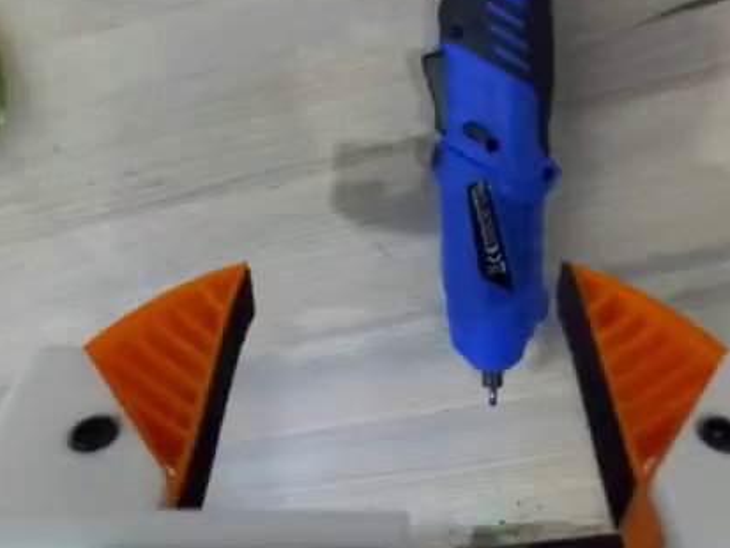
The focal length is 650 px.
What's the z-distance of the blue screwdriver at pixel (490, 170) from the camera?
About 27.1 centimetres.
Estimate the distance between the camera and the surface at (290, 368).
About 36.9 centimetres.
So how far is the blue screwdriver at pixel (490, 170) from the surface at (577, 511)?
About 21.9 centimetres.
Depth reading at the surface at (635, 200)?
About 30.5 centimetres.
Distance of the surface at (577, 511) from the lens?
About 37.0 centimetres.
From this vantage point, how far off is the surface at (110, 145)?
About 34.2 centimetres.
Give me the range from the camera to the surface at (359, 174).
About 32.4 centimetres.
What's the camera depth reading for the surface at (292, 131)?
About 32.2 centimetres.
